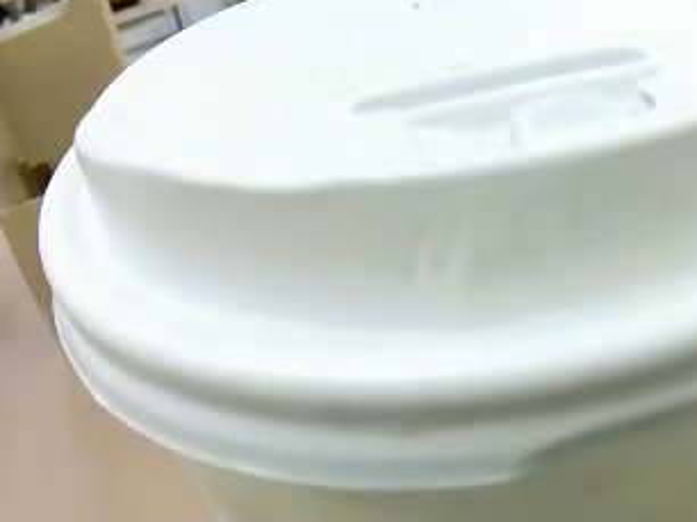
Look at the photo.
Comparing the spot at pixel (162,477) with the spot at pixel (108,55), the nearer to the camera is the spot at pixel (162,477).
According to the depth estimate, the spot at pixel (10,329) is 519 millimetres from the camera.
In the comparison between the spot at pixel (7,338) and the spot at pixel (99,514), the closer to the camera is the spot at pixel (99,514).
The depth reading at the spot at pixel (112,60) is 504 millimetres.
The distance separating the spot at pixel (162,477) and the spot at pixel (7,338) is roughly 221 millimetres.
